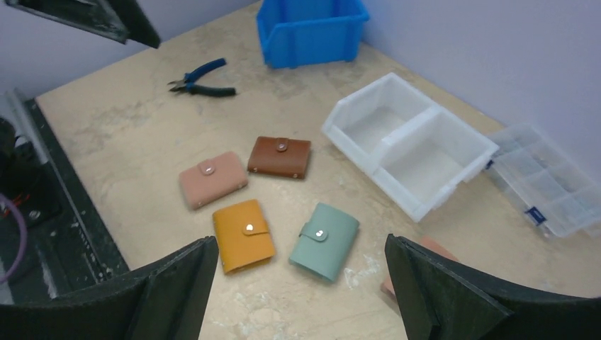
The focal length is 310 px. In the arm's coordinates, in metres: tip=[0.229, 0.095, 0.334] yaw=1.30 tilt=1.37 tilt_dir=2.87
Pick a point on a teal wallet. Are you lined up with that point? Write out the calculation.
Teal wallet: pixel (328, 233)
Going straight down, the gripper lands: below the image
Offset right in the image ≈ 0.034 m
Offset up in the image ≈ 0.149 m
Image right, in the arm's axes = (cos(yaw), sin(yaw)) = (cos(1.30), sin(1.30)) = (0.267, 0.964)
Image up, in the arm's axes = (-sin(yaw), cos(yaw)) = (-0.964, 0.267)
Move = offset right · image right + offset up · image up = 0.034 · (0.267, 0.964) + 0.149 · (-0.964, 0.267) = (-0.135, 0.073) m
Target = tip + move = (0.229, 0.095) + (-0.135, 0.073) = (0.094, 0.168) m
Length of the move = √((-0.135)² + 0.073²) = 0.153 m
Lined up (within 0.02 m)? 0.153 ≥ 0.02, so no
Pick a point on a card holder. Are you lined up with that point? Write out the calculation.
Card holder: pixel (246, 249)
Going straight down, the gripper lands: below the image
Offset right in the image ≈ -0.089 m
Offset up in the image ≈ 0.129 m
Image right, in the arm's axes = (cos(yaw), sin(yaw)) = (cos(1.30), sin(1.30)) = (0.267, 0.964)
Image up, in the arm's axes = (-sin(yaw), cos(yaw)) = (-0.964, 0.267)
Move = offset right · image right + offset up · image up = -0.089 · (0.267, 0.964) + 0.129 · (-0.964, 0.267) = (-0.148, -0.051) m
Target = tip + move = (0.229, 0.095) + (-0.148, -0.051) = (0.081, 0.044) m
Length of the move = √((-0.148)² + (-0.051)²) = 0.157 m
Lined up (within 0.02 m)? 0.157 ≥ 0.02, so no
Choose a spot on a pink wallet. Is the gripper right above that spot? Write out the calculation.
Pink wallet: pixel (215, 177)
Going straight down, the gripper lands: below the image
Offset right in the image ≈ -0.155 m
Offset up in the image ≈ 0.259 m
Image right, in the arm's axes = (cos(yaw), sin(yaw)) = (cos(1.30), sin(1.30)) = (0.267, 0.964)
Image up, in the arm's axes = (-sin(yaw), cos(yaw)) = (-0.964, 0.267)
Move = offset right · image right + offset up · image up = -0.155 · (0.267, 0.964) + 0.259 · (-0.964, 0.267) = (-0.291, -0.080) m
Target = tip + move = (0.229, 0.095) + (-0.291, -0.080) = (-0.062, 0.015) m
Length of the move = √((-0.291)² + (-0.080)²) = 0.302 m
Lined up (within 0.02 m)? 0.302 ≥ 0.02, so no
